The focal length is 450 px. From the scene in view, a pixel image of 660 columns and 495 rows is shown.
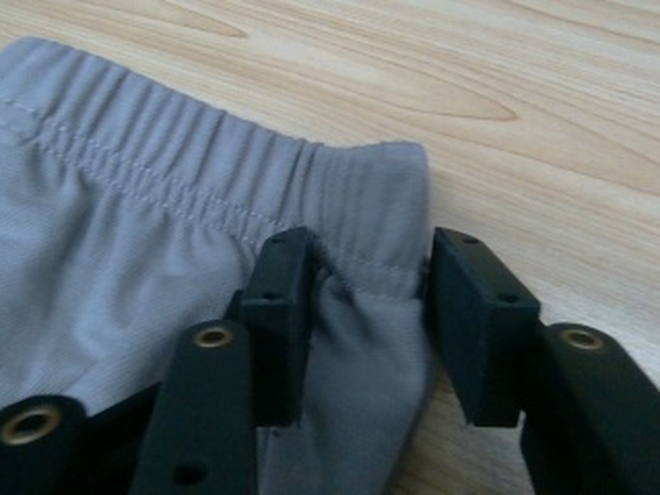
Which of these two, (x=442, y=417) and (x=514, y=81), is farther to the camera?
(x=514, y=81)

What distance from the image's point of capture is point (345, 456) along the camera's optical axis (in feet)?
0.27

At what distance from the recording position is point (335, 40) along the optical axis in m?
0.16

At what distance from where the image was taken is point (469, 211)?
0.12m

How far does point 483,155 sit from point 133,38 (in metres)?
0.14

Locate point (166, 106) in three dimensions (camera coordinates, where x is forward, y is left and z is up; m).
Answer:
(0.143, 0.053, 0.046)

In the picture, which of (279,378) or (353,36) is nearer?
(279,378)

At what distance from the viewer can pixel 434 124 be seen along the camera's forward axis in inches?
5.46

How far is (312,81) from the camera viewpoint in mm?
150

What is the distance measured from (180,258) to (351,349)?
50 millimetres

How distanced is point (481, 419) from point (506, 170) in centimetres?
7.8

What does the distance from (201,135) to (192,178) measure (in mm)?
16

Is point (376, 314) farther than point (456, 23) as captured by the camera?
No

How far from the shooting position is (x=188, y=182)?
12.8 centimetres

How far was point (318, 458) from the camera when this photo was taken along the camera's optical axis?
8.3cm

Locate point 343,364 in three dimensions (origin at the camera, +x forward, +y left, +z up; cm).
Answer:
(9.2, -0.3, -2.4)

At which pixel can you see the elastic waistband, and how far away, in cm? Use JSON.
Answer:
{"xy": [199, 163], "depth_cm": 13.1}

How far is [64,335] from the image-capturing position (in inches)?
3.90
